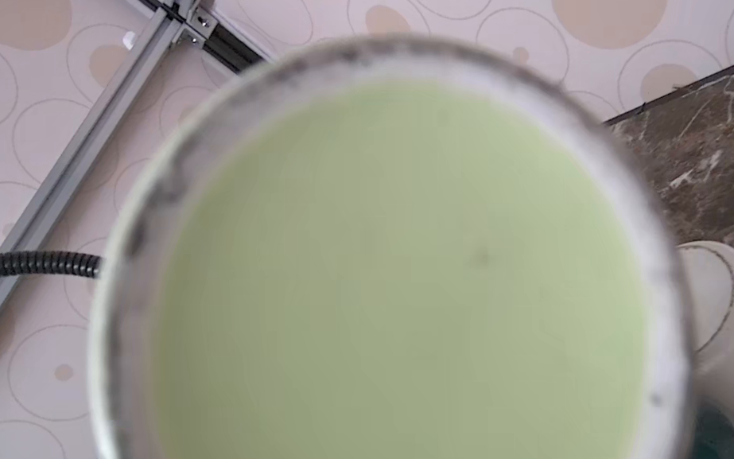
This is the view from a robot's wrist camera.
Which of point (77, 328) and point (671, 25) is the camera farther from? Point (77, 328) is farther.
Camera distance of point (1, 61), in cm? It's roughly 69.7cm from the lens.
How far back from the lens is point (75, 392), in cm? Point (75, 392) sits about 65.9cm away.
